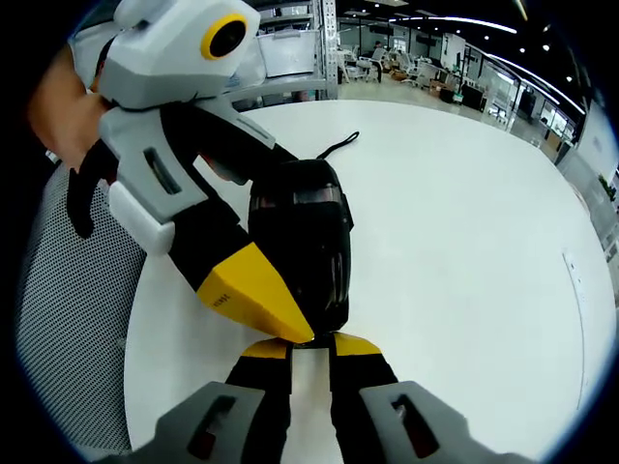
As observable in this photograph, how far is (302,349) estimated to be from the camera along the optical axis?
121 mm

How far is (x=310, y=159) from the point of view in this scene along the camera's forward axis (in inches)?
3.80

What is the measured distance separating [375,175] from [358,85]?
13.422 ft

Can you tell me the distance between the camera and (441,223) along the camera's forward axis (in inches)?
6.85

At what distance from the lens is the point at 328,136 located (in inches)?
10.89

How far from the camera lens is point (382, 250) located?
0.529 ft

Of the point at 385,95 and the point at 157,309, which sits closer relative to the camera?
the point at 157,309

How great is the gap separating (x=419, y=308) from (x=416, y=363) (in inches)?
1.64

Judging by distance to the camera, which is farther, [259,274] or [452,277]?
[452,277]

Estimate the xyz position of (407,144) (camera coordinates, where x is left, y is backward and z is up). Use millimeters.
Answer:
(-143, -261, 143)

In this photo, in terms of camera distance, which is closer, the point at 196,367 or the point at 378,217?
the point at 196,367

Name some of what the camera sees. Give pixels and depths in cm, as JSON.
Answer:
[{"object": "tape measure", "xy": [301, 233], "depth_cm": 8.4}]

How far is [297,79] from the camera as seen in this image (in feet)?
2.399

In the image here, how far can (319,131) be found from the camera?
0.287 m

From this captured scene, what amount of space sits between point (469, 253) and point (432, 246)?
4.3 cm

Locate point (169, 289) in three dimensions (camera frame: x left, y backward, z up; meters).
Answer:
(0.130, -0.150, -0.046)

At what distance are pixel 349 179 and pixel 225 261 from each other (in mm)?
182

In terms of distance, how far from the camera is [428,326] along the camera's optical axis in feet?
0.401
